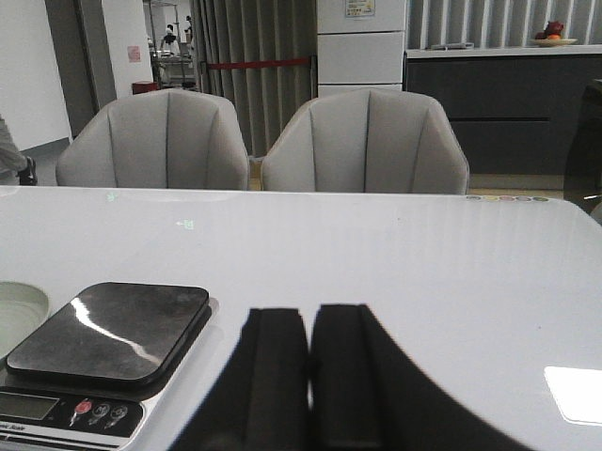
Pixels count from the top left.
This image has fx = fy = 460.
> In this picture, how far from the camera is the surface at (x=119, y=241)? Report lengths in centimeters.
70 centimeters.
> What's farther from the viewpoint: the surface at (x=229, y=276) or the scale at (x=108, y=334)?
The surface at (x=229, y=276).
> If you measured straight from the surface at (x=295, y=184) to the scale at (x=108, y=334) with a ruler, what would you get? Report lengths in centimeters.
77 centimeters.
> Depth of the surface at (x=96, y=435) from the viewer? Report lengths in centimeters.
32 centimeters.
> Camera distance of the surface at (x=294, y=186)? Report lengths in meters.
1.14 meters.
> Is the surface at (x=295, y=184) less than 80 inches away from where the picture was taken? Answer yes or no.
Yes.
